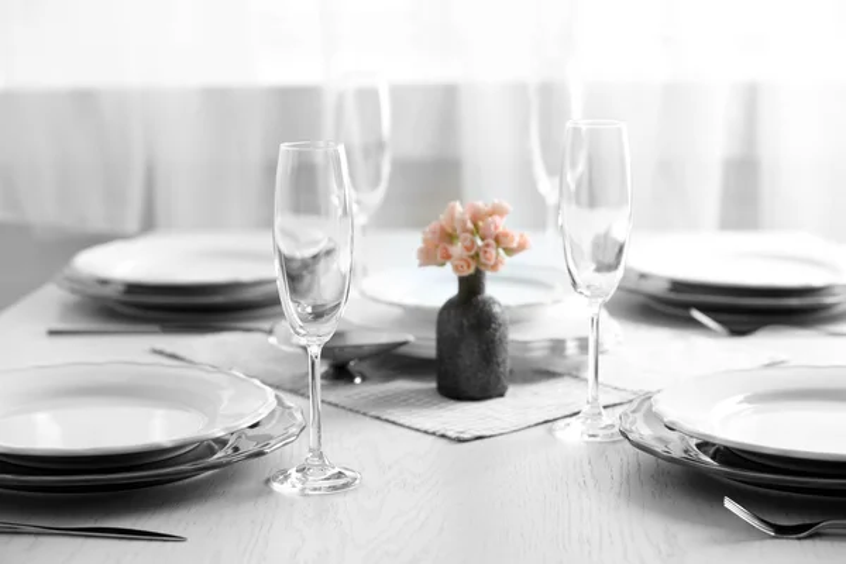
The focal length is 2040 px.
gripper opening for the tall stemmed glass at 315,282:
0.05 meters
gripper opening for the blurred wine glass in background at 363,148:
0.05 meters
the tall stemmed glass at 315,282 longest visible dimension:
0.24 meters
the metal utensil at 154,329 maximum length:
0.21 meters
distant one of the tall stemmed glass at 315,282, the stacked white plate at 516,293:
the stacked white plate
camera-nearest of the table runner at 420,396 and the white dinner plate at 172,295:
the table runner
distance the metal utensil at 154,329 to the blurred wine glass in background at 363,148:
0.26 meters
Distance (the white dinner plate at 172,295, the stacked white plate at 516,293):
0.34 meters
